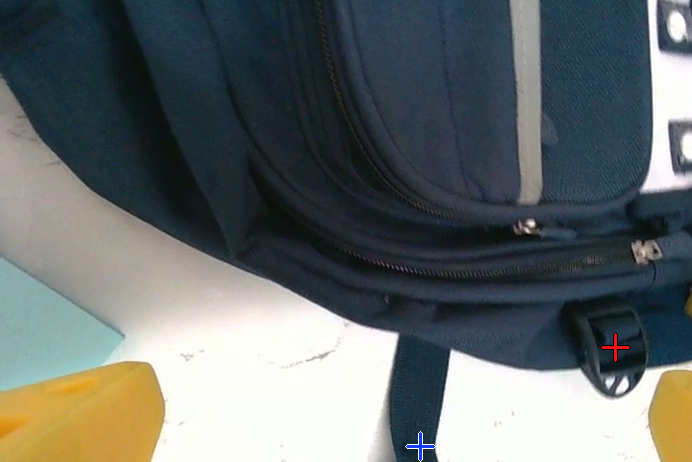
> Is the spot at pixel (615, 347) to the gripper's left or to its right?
Right
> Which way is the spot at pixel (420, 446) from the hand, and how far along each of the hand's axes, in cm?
Right: 0.5 cm, then down: 8.1 cm, then forward: 5.2 cm
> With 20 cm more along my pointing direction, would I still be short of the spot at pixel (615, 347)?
No
